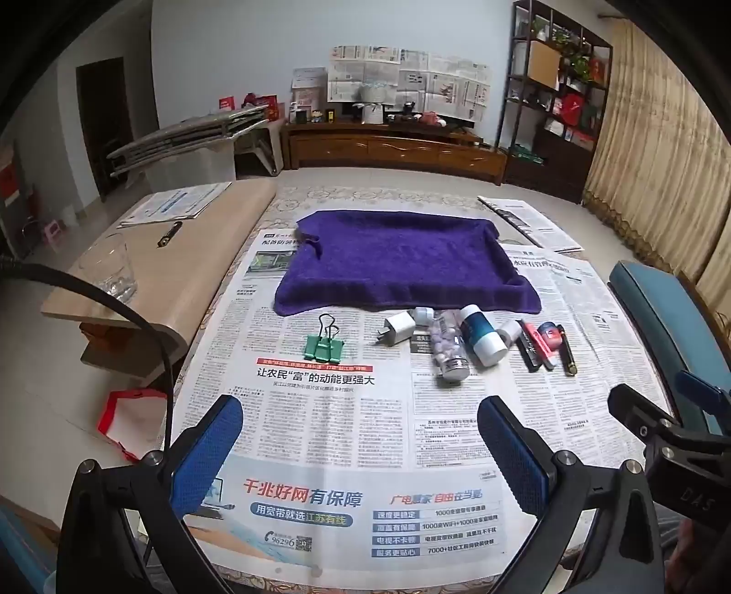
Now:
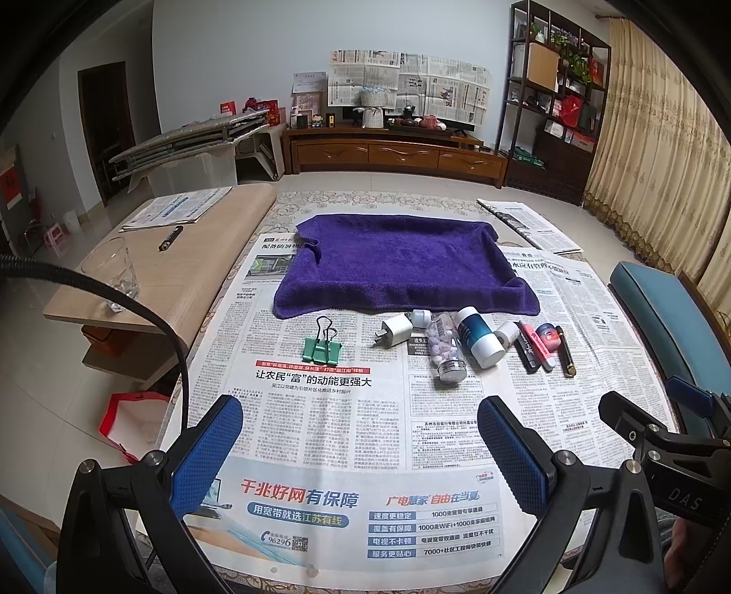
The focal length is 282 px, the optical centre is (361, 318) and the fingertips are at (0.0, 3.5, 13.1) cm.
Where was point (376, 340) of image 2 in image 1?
[379, 338]
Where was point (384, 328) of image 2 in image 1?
[387, 325]
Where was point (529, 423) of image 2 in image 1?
[531, 422]
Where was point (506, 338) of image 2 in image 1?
[508, 337]
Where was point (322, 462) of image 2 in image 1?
[325, 461]
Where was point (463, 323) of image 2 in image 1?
[465, 321]
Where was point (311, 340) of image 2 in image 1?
[313, 337]
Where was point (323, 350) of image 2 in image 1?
[325, 348]
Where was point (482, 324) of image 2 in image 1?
[485, 322]
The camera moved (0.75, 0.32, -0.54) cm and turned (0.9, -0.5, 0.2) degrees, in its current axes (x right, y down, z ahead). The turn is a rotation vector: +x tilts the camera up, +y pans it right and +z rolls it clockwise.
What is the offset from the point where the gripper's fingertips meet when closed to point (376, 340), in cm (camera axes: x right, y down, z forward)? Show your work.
In image 1: (379, 338)
Lens distortion: small
Corrected for the turn = (379, 338) rotated by (-0.9, 0.5, -0.2) degrees = (382, 342)
Disparity in x = 382 - 376 = 6 px, too small to triangulate
Depth ≈ 33.6 cm
Right of the camera = (x - centre x) * depth / focal length = (376 - 361) * 33.6 / 282 = 1.8 cm
Down from the camera = (y - centre y) * depth / focal length = (340 - 318) * 33.6 / 282 = 2.6 cm
From the fingertips = (right, down, depth) - fingertips = (1.8, 2.6, 33.6) - (0.0, 3.5, 13.1) = (1.8, -0.9, 20.5) cm
Would the fingertips close on that exact spot? no
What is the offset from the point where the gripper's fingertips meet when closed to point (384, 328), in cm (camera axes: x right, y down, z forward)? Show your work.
In image 1: (387, 325)
Lens distortion: small
Corrected for the turn = (387, 325) rotated by (-0.9, 0.5, -0.2) degrees = (390, 329)
Disparity in x = 390 - 384 = 6 px, too small to triangulate
Depth ≈ 33.6 cm
Right of the camera = (x - centre x) * depth / focal length = (384 - 361) * 33.6 / 282 = 2.7 cm
Down from the camera = (y - centre y) * depth / focal length = (328 - 318) * 33.6 / 282 = 1.2 cm
From the fingertips = (right, down, depth) - fingertips = (2.7, 1.2, 33.6) - (0.0, 3.5, 13.1) = (2.7, -2.3, 20.5) cm
Would the fingertips close on that exact spot? no
